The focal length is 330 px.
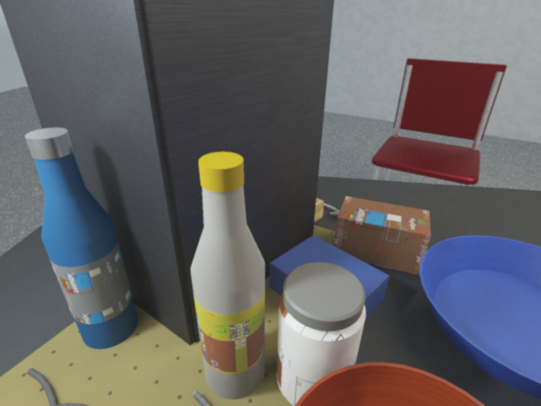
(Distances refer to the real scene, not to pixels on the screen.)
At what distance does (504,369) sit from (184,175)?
33.9 cm

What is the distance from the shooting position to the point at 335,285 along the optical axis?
0.274 m

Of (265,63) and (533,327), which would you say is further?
(533,327)

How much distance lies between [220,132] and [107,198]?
14.3 cm

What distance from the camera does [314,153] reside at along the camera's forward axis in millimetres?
463

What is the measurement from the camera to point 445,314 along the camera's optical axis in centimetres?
40.7

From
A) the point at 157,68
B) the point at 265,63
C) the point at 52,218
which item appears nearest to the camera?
the point at 157,68

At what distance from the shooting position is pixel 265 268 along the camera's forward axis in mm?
448

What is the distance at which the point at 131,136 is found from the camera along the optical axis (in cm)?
26.8

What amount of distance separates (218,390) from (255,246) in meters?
0.153

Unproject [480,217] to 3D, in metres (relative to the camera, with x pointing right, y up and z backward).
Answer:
(0.383, -0.027, -0.610)

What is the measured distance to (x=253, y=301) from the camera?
0.264 m

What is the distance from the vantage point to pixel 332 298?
262 mm

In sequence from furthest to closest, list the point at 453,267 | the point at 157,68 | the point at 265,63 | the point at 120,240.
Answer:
the point at 453,267 > the point at 120,240 > the point at 265,63 > the point at 157,68

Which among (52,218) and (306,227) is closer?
(52,218)

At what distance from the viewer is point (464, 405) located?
0.838 ft

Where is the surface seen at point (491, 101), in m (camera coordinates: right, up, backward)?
(1.010, 0.463, -1.528)

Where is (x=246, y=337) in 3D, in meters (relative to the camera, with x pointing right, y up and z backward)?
(-0.020, -0.112, -0.278)

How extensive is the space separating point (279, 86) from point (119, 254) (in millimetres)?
239

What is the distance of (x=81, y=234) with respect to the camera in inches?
11.66

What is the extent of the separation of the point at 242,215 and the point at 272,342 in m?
0.197

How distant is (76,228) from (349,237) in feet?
1.120
